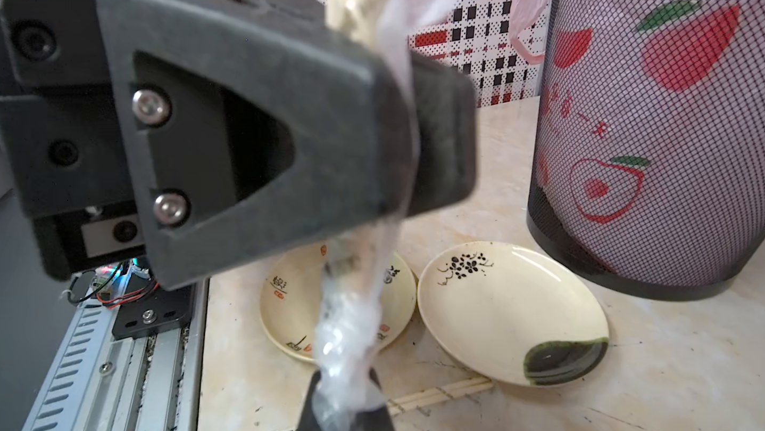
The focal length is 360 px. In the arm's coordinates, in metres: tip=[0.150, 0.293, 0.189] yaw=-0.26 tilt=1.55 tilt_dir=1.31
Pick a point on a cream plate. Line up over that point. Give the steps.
Cream plate: pixel (508, 309)
Going straight down, the gripper lands at: (342, 400)
Gap right in the image ~ 0.144 m
Gap up in the image ~ 0.185 m
Image right, in the arm's axes = (cos(yaw), sin(yaw)) = (cos(-0.26), sin(-0.26)) = (0.966, -0.257)
Image up, in the arm's axes = (-sin(yaw), cos(yaw)) = (0.257, 0.966)
Move = gap right * image right + gap up * image up = 0.144 * (0.966, -0.257) + 0.185 * (0.257, 0.966) = (0.187, 0.142) m
Target = tip + move = (0.150, 0.293) + (0.187, 0.142) = (0.337, 0.435) m
Distance to move = sqrt(0.187**2 + 0.142**2) = 0.235 m
Lined up before the move (within 0.02 m)? 0.235 >= 0.02, so no
